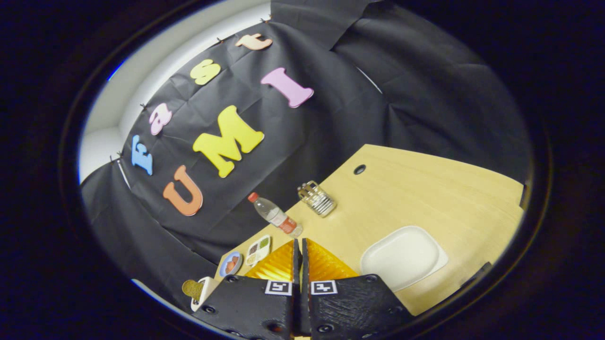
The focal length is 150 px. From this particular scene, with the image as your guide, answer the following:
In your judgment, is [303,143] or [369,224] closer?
[369,224]

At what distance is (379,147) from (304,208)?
44.9cm

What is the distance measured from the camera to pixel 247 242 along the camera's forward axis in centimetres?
71.8

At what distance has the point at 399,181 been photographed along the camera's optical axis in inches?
14.45

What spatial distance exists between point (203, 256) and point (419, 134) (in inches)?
69.25

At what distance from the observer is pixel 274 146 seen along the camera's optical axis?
773 mm

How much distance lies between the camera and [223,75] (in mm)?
610

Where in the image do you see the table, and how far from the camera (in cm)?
[416,188], 30.2 cm

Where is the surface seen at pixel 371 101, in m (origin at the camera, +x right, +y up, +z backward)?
(0.384, 0.483, -0.750)

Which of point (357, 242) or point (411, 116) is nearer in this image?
point (357, 242)

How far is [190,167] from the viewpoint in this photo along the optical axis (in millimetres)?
701

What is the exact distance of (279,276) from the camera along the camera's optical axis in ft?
0.25

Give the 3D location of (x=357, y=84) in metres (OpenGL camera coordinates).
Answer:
(0.295, 0.587, -0.711)

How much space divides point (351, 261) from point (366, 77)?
1.00 meters

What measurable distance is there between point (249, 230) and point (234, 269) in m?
0.37

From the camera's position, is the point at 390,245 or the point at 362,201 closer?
the point at 390,245

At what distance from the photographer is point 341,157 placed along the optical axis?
85.8cm

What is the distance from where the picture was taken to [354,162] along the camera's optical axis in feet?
2.14

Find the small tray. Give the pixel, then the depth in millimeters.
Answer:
(258, 250), 545 millimeters
